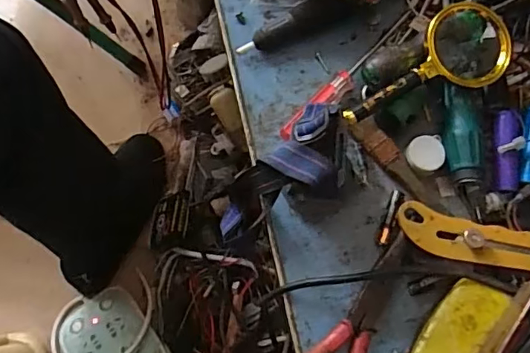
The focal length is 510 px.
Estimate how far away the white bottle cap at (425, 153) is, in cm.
40.5
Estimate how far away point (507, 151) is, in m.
0.397
